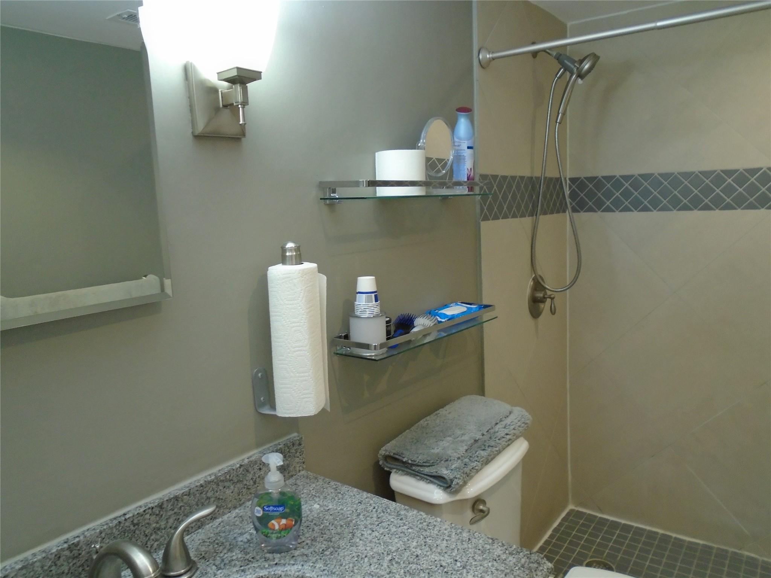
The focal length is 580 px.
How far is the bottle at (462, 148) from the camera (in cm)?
169.8
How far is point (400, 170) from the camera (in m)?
1.35
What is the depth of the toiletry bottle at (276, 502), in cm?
99.1
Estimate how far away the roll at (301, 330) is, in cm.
109.9
